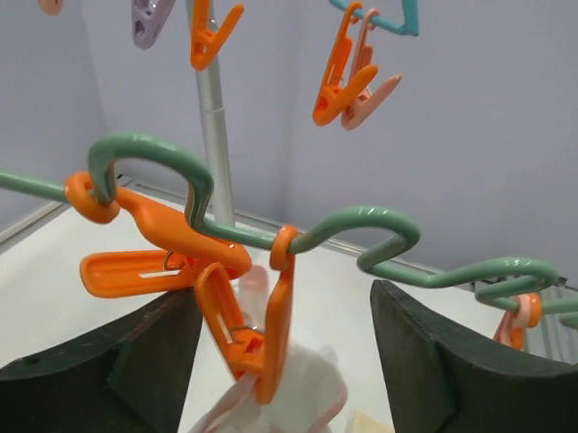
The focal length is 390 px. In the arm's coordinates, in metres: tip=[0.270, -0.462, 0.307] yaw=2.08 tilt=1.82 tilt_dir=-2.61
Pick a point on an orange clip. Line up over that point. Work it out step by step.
Orange clip: at (252, 333)
Spot straight below the gripper: below the image
Offset right in the image: about -0.010 m
Offset up in the image: about -0.029 m (measured in the arm's xy plane; from this camera angle, the point appears above the landing spot)
Image right, in the arm's axes = (cos(yaw), sin(yaw)) = (cos(2.08), sin(2.08)) = (-0.487, 0.873)
Image up, in the arm's axes = (-sin(yaw), cos(yaw)) = (-0.873, -0.487)
Move = offset right * image right + offset up * image up = -0.010 * (-0.487, 0.873) + (-0.029) * (-0.873, -0.487) = (0.030, 0.005) m
New position = tip + move = (0.270, -0.462) + (0.030, 0.005) = (0.300, -0.457) m
Distance to move = sqrt(0.030^2 + 0.005^2) = 0.030 m
Already lined up (within 0.02 m)? 0.030 >= 0.02, so no
